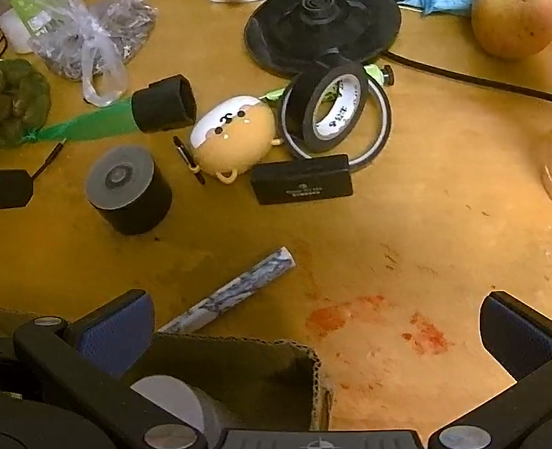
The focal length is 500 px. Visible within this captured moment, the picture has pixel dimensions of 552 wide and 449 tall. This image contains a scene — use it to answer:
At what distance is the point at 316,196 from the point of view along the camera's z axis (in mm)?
307

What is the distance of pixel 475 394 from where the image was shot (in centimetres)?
22.2

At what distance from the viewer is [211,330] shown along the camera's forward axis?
0.937 feet

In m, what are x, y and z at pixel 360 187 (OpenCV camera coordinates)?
(0.053, -0.023, 0.306)

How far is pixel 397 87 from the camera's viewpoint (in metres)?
0.338

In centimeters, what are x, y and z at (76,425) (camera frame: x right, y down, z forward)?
(-2.8, 2.8, 6.1)

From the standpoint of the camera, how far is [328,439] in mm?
60

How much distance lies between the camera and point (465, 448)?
0.184ft

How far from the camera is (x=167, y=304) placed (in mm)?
302

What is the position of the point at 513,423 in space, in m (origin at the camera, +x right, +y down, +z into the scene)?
(0.032, 0.029, 0.059)

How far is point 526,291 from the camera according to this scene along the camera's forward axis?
237 mm

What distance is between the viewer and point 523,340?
96 mm
